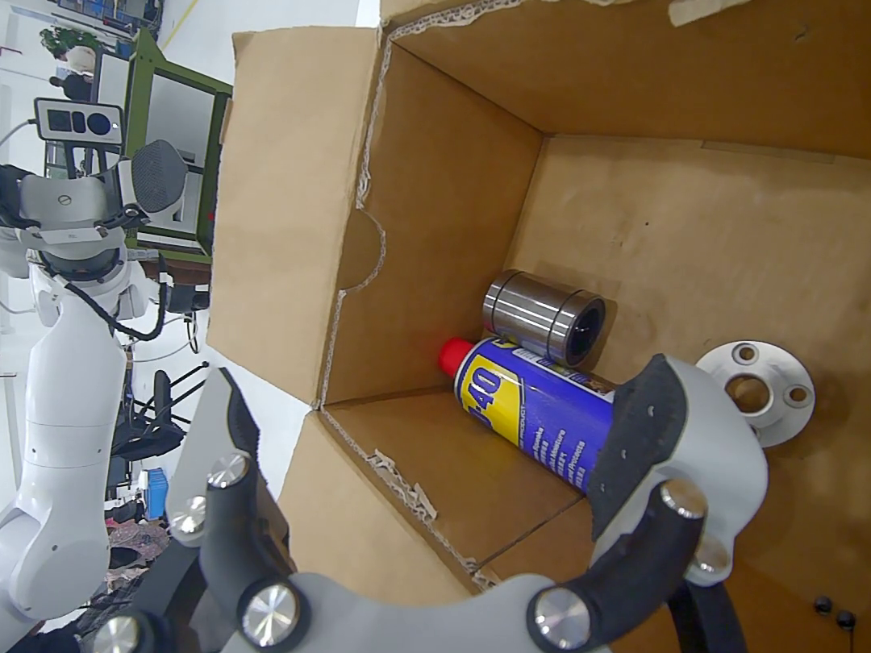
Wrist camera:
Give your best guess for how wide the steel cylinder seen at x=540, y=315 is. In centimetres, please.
Close to 4.8 cm.
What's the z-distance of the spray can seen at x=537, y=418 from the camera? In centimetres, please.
Looks like 24.0 cm.
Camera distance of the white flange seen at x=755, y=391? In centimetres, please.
20.0 cm from the camera.
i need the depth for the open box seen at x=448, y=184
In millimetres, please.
The camera is 254 mm from the open box seen at x=448, y=184.
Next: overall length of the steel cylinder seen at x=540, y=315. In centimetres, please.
Around 8.5 cm, longest side.
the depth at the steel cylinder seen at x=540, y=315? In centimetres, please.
24.9 cm or so.
